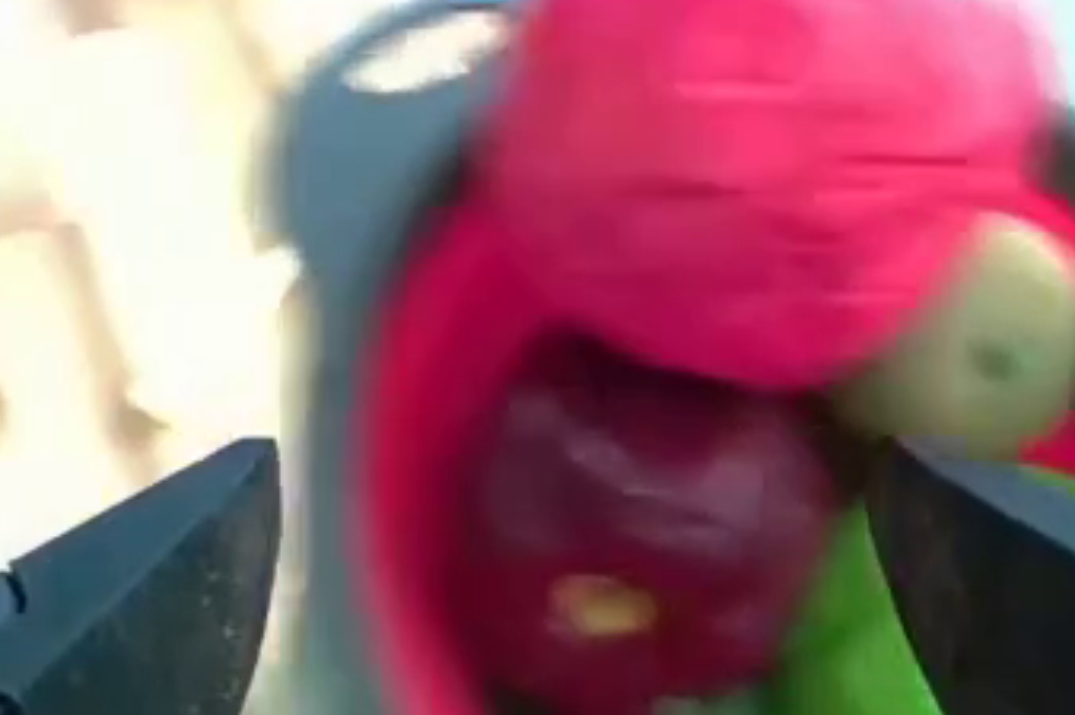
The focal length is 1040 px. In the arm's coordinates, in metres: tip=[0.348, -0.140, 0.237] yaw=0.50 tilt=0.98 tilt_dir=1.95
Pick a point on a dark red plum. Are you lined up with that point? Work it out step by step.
Dark red plum: at (640, 513)
Going straight down, the gripper lands at: (493, 677)
Offset right in the picture ≈ 0.017 m
Offset up in the picture ≈ 0.016 m
Picture right, in the arm's axes = (cos(yaw), sin(yaw)) = (cos(0.50), sin(0.50)) = (0.878, 0.479)
Picture up, in the arm's axes = (-sin(yaw), cos(yaw)) = (-0.479, 0.878)
Move = offset right * picture right + offset up * picture up = 0.017 * (0.878, 0.479) + 0.016 * (-0.479, 0.878) = (0.007, 0.022) m
Goal = tip + move = (0.348, -0.140) + (0.007, 0.022) = (0.355, -0.118) m
Distance to move = sqrt(0.007^2 + 0.022^2) = 0.023 m
Lined up (within 0.02 m)? 0.023 >= 0.02, so no
